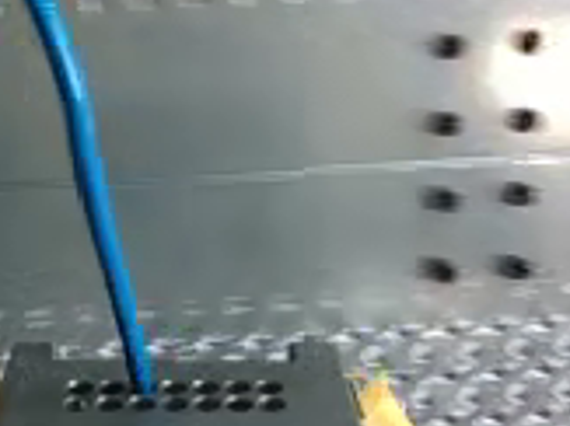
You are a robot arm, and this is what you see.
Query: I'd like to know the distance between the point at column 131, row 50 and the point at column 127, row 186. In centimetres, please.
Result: ~5.4 centimetres
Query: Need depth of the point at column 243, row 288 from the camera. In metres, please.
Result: ~0.434 metres
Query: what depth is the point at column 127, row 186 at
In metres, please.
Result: ~0.420 metres
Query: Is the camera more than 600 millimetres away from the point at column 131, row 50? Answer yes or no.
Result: no
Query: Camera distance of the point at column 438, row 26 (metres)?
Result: ~0.426 metres
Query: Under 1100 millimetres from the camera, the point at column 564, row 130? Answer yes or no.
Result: yes
